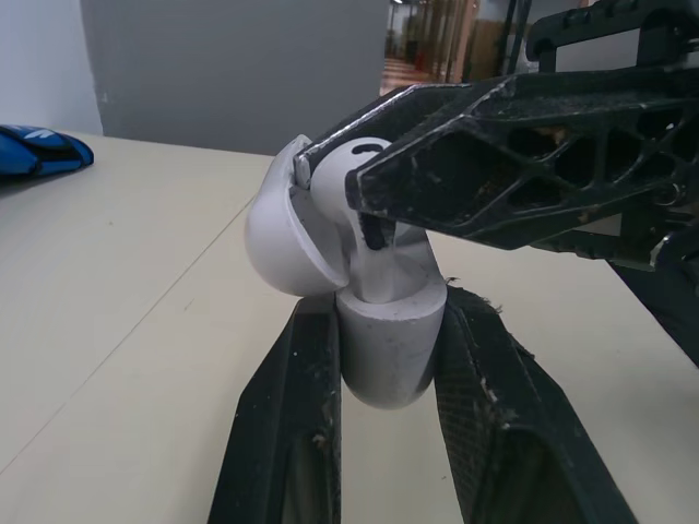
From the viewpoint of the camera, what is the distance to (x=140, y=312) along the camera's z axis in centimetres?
29.6

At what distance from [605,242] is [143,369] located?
242 millimetres

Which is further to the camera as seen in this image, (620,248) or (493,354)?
(620,248)

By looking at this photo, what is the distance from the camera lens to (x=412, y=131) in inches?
2.45

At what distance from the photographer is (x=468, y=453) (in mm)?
67

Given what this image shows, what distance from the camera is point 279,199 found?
69 mm

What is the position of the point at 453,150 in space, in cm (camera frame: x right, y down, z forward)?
(1.5, -1.5, 6.0)

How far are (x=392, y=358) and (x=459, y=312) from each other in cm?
1.4

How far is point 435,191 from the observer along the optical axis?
0.204ft

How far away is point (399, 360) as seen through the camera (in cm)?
7.6

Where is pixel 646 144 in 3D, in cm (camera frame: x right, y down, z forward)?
(4.9, -1.9, 7.0)

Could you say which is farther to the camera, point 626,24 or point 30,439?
point 30,439

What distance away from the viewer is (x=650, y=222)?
9.4 centimetres

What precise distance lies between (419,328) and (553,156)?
1.32 inches

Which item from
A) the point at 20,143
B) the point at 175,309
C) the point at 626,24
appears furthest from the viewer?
the point at 20,143

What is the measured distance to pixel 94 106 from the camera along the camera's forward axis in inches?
31.23

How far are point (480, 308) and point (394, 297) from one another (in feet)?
0.05

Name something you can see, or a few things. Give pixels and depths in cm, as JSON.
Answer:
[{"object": "lid", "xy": [277, 234], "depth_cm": 6.8}, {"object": "case", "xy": [383, 377], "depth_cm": 7.9}]
